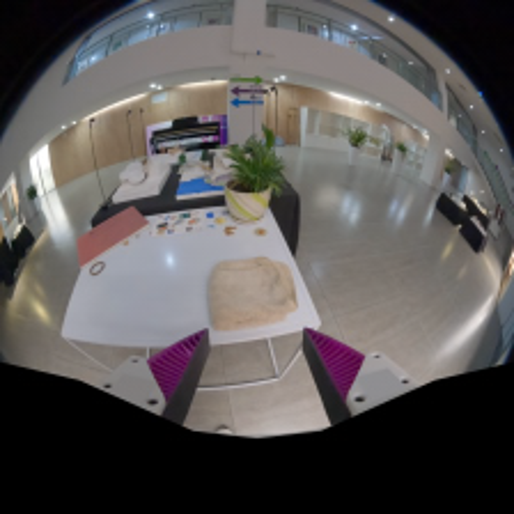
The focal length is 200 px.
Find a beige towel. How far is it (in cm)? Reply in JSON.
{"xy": [255, 290], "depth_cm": 52.4}
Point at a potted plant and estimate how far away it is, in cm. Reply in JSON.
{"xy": [251, 177], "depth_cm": 65.6}
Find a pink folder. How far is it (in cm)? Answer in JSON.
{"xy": [108, 235], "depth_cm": 70.4}
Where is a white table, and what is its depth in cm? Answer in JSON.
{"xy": [143, 292], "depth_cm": 52.1}
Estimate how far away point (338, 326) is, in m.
1.34
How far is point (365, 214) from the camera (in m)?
2.59
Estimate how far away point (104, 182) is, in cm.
344.4
